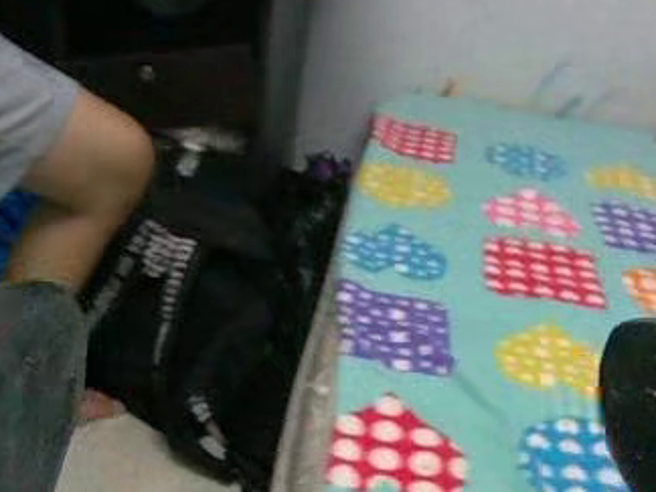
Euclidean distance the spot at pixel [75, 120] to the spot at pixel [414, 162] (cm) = 47.9
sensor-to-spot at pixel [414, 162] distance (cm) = 118.0
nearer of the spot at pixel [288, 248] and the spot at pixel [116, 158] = spot at pixel [116, 158]
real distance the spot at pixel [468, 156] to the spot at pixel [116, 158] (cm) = 52.3
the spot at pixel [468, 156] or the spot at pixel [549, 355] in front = spot at pixel [549, 355]
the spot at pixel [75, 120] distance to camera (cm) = 93.3
